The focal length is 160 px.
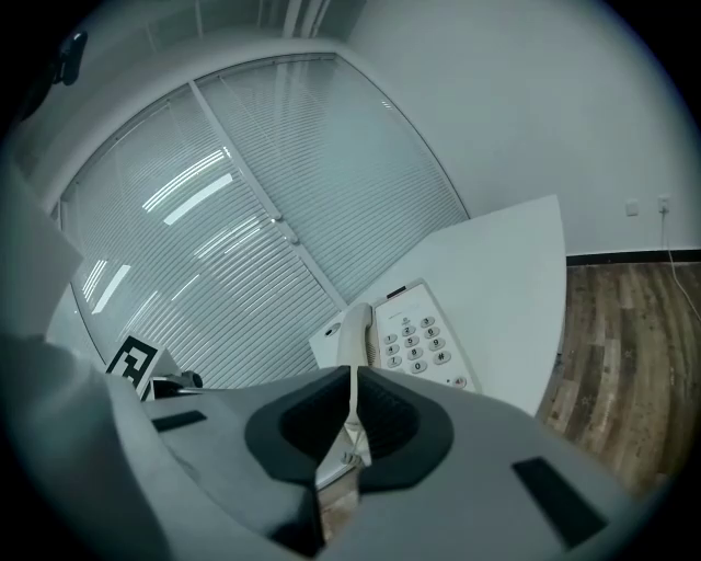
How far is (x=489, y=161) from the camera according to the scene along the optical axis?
706 mm

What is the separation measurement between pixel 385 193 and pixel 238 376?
1.05m

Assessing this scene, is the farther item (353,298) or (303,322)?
(353,298)

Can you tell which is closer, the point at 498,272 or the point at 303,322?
the point at 498,272

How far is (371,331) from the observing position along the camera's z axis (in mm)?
264

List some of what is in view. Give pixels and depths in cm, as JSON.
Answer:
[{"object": "telephone", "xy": [408, 340], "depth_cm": 21.1}]

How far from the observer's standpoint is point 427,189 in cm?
91.2

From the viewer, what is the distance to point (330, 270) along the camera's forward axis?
2.173 ft

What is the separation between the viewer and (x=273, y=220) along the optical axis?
579 millimetres

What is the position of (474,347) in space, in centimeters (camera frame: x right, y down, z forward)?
(16.8, 9.2, 18.8)

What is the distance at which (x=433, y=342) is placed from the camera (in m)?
0.19

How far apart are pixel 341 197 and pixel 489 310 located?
27.16 inches

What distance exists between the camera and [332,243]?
2.201ft

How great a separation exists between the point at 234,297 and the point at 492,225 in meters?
0.93

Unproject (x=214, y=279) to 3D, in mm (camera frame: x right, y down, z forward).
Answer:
(-505, -4, 502)

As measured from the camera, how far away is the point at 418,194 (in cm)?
87.6

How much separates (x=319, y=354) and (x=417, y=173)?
111.1cm

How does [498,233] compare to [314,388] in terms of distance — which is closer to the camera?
[314,388]
